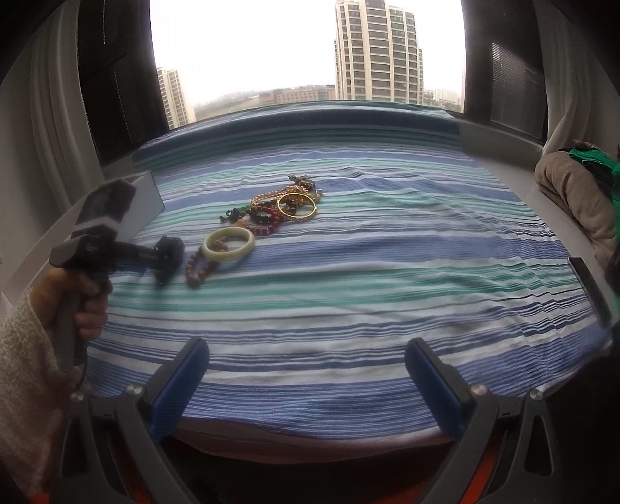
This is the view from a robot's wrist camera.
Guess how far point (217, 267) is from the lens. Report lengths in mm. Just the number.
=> 309
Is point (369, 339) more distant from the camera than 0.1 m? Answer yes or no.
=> yes
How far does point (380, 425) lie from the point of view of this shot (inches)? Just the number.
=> 6
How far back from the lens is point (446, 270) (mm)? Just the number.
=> 267
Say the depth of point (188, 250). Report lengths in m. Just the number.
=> 0.34
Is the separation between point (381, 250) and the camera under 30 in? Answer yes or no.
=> yes
